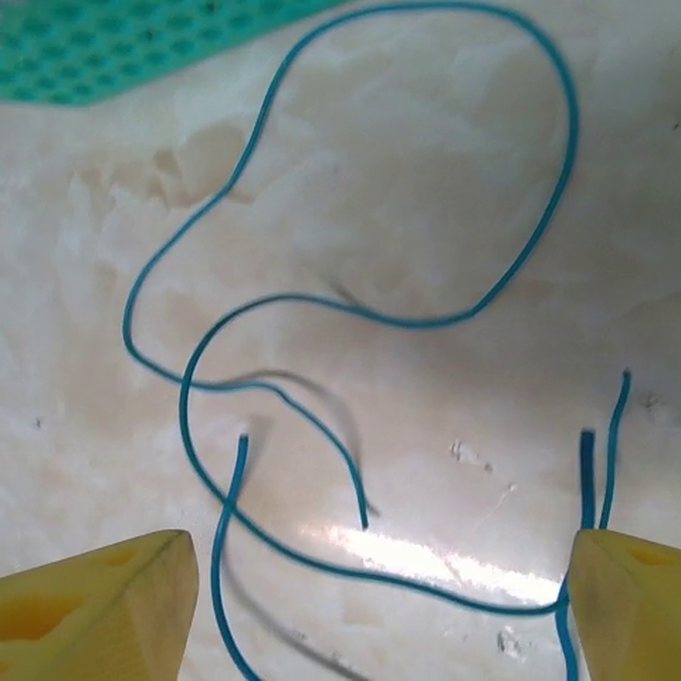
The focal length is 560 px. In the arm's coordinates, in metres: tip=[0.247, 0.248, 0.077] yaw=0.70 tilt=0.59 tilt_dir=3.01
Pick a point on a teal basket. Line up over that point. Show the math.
Teal basket: at (75, 53)
Where the gripper would land: (483, 467)
Error right in the picture ≈ -0.100 m
Error up in the picture ≈ 0.113 m
Picture right, in the arm's axes = (cos(yaw), sin(yaw)) = (cos(0.70), sin(0.70)) = (0.765, 0.644)
Picture up, in the arm's axes = (-sin(yaw), cos(yaw)) = (-0.644, 0.765)
Move = error right × picture right + error up × picture up = -0.100 × (0.765, 0.644) + 0.113 × (-0.644, 0.765) = (-0.149, 0.022) m
Goal = tip + move = (0.247, 0.248) + (-0.149, 0.022) = (0.098, 0.270) m
Length of the move = √((-0.149)² + 0.022²) = 0.151 m
Lined up before the move (within 0.02 m)? 0.151 ≥ 0.02, so no
